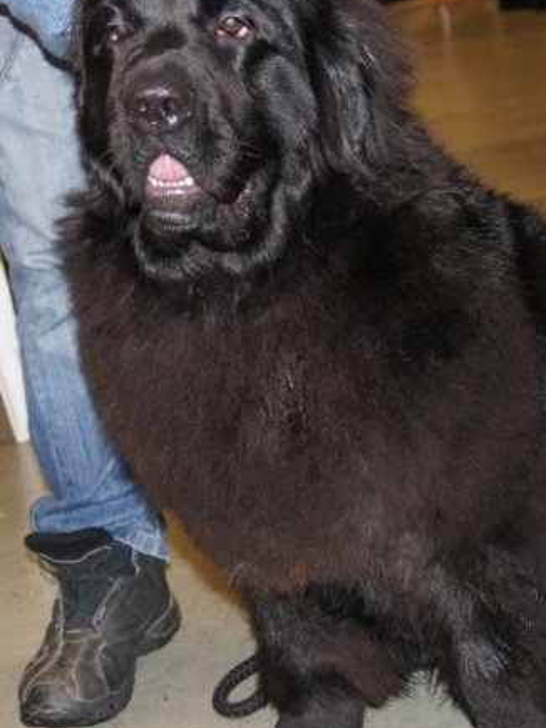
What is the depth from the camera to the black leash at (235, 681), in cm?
269.5
